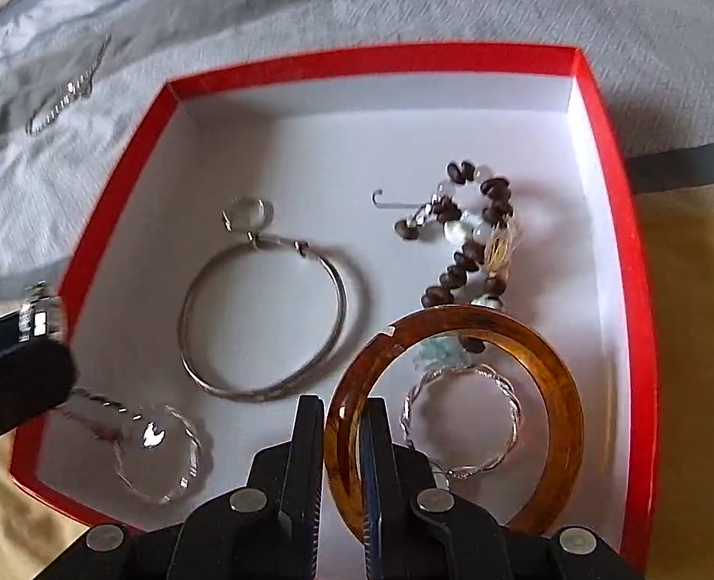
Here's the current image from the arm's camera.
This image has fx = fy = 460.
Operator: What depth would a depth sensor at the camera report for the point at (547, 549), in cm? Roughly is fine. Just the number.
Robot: 7
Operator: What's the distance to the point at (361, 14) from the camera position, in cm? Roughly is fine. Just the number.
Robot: 26
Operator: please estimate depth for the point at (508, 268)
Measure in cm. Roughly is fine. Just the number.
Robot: 16
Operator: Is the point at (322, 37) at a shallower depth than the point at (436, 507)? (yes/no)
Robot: No
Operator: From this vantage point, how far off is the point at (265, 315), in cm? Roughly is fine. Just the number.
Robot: 17
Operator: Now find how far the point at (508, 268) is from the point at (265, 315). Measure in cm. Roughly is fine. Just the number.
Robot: 9
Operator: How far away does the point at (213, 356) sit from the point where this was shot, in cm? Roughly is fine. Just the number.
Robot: 17
